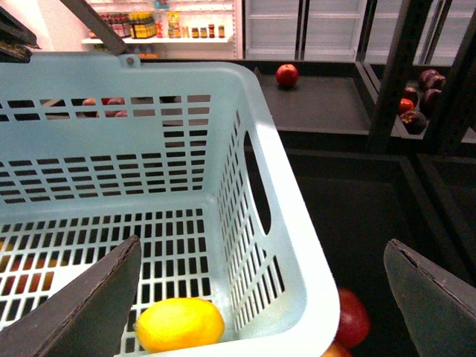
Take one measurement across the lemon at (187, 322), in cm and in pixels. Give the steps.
Real size ≈ 7.9 cm
Edge pixels: (134, 330), (221, 317)
Apparent size = √((221 − 134)² + (330 − 317)²) = 88 px
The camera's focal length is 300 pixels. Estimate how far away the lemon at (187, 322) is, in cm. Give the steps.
Depth = focal length × real size ÷ apparent size = 300 × 7.9 ÷ 88 = 26.9 cm
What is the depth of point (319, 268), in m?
0.16
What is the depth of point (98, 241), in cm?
36.7
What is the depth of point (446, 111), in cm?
70.5
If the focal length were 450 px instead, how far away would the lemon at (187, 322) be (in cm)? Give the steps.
Depth = focal length × real size ÷ apparent size = 450 × 7.9 ÷ 88 = 40.4 cm
